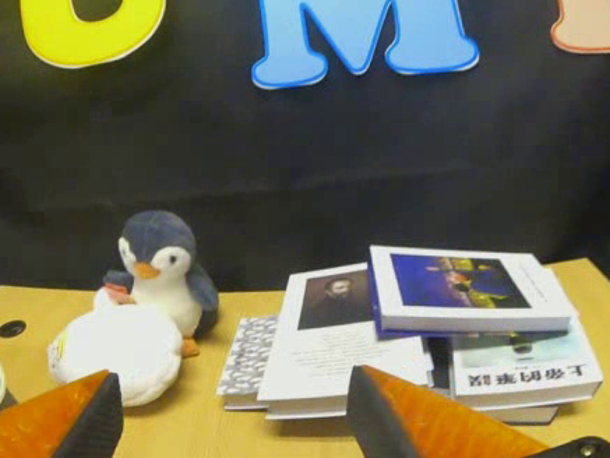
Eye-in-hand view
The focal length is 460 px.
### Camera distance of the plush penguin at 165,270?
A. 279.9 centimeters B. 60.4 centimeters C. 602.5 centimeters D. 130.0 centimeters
B

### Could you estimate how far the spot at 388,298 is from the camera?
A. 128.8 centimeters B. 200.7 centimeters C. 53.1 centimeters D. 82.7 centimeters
C

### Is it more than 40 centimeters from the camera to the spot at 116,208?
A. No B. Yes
B

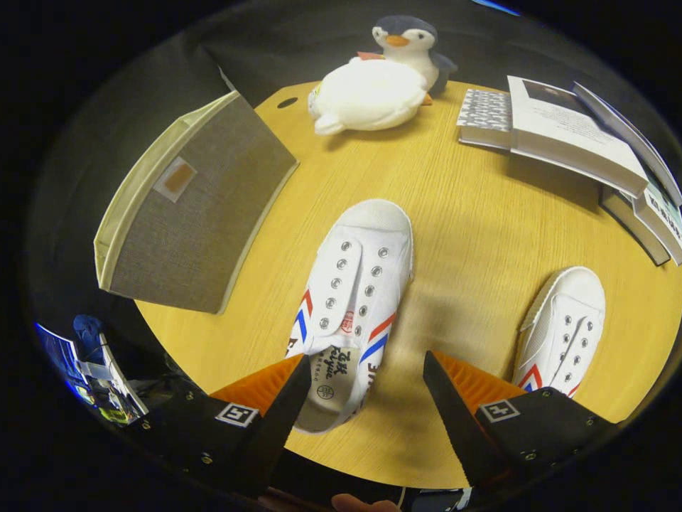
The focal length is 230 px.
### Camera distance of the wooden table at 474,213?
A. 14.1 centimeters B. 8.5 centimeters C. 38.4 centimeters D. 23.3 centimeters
D

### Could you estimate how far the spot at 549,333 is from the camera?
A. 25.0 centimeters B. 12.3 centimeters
B

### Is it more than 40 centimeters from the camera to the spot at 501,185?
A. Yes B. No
B

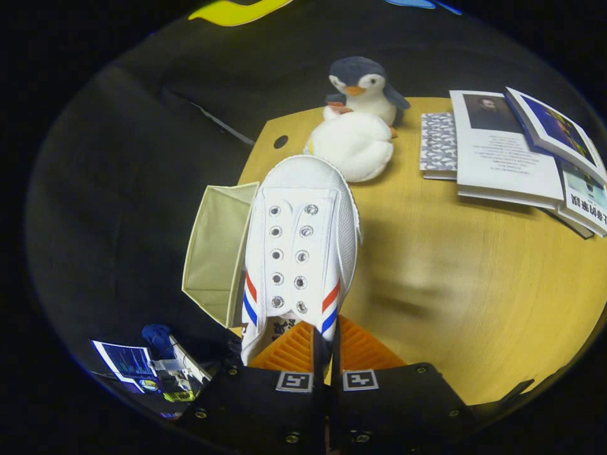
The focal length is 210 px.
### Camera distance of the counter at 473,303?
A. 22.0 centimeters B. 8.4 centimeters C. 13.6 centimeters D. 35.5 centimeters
A

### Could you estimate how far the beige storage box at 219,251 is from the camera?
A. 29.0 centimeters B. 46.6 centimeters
B

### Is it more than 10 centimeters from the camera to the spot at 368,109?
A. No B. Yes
B

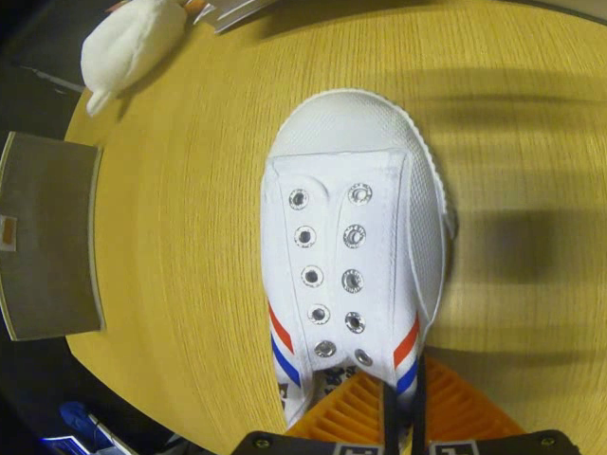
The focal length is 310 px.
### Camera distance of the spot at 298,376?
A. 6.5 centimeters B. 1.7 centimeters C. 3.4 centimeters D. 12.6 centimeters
D

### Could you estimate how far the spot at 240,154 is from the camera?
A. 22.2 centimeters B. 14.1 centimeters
A

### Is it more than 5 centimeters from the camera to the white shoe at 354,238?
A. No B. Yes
B

